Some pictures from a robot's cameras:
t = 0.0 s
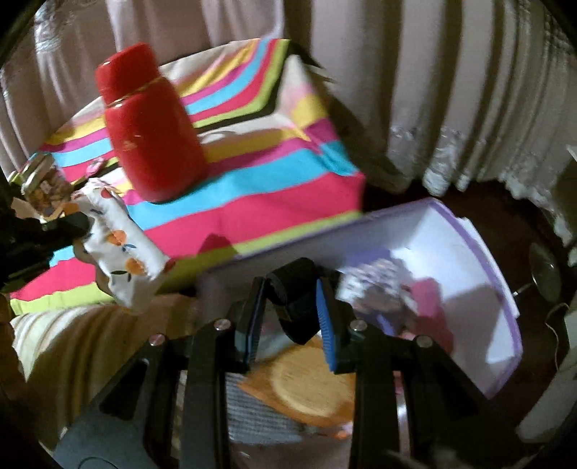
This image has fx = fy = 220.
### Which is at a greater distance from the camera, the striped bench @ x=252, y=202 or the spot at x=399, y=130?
The spot at x=399, y=130

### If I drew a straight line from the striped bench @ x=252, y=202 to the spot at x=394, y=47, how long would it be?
65.0 cm

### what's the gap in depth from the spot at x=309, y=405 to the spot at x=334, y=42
29.6 cm

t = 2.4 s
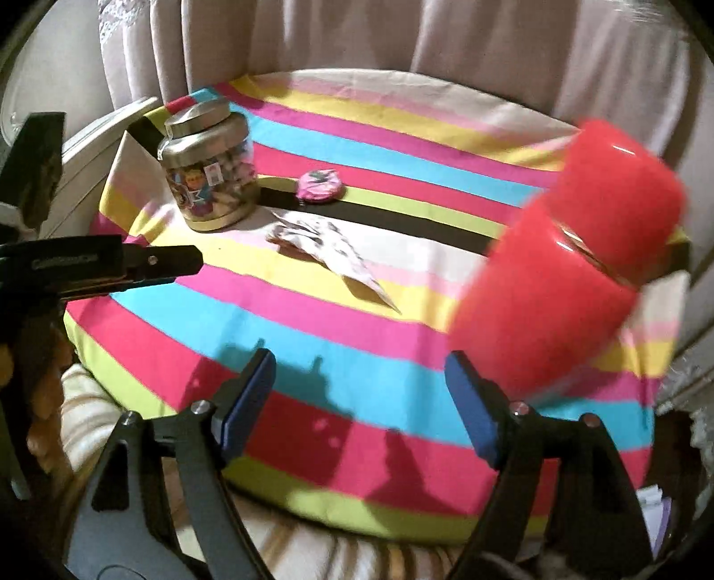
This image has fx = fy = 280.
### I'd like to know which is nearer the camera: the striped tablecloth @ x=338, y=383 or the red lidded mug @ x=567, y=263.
The red lidded mug

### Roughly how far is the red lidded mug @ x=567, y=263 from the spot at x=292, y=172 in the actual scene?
45.2 cm

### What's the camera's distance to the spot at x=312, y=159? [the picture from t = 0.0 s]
31.0 cm

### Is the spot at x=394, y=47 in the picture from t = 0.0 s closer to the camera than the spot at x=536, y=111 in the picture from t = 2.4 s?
Nope

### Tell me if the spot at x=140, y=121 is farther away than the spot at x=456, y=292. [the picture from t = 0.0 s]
Nope

